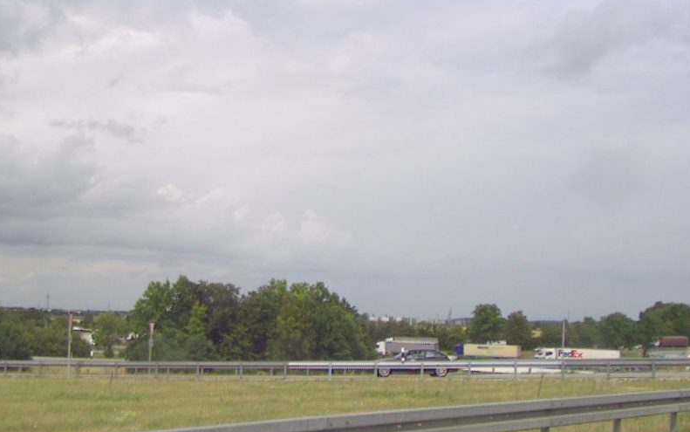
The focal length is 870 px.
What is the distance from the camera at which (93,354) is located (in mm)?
48685

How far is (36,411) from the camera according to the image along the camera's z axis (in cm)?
1547

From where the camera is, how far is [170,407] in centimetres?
1751

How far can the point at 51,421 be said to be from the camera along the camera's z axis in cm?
1322

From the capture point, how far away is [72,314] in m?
38.5

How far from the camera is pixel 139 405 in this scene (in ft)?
58.8

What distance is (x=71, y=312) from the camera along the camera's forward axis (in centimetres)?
3849

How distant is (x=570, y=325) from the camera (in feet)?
167
